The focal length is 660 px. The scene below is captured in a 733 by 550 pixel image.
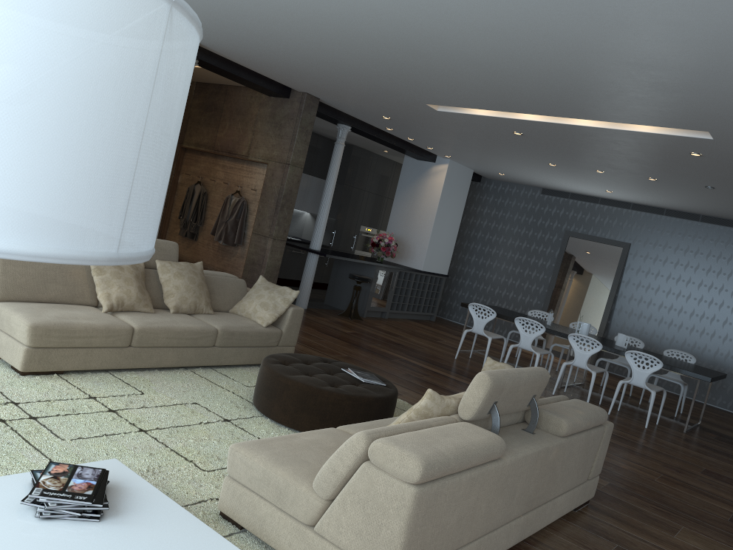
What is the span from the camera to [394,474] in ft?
8.18

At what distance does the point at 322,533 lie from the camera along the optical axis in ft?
8.77

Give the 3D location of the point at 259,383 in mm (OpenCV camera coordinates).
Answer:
(-766, 776, 4707)

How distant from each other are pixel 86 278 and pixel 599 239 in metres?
9.29

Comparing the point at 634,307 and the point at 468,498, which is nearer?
the point at 468,498

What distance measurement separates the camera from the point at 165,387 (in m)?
4.71

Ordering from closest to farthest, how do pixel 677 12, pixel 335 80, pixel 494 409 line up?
pixel 494 409 < pixel 677 12 < pixel 335 80

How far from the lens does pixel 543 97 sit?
5.94m

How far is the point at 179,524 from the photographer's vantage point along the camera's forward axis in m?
2.57

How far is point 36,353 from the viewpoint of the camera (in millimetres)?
4270

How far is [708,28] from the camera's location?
361cm

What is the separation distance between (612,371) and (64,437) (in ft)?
32.8

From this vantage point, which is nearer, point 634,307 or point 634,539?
point 634,539

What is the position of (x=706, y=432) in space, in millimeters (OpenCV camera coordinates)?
(4260, 1966, 8189)

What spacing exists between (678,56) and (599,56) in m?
0.53

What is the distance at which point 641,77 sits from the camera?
4.70 metres

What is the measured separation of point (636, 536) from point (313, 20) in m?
4.43

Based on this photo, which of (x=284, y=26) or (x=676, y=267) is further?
(x=676, y=267)

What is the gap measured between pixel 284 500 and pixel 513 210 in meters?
10.8

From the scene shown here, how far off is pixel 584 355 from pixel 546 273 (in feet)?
15.0

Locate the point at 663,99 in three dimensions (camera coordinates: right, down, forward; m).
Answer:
(2.32, -1.37, 5.10)

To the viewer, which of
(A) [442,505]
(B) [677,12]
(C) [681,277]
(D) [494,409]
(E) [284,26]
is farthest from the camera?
(C) [681,277]

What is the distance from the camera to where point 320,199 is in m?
13.3
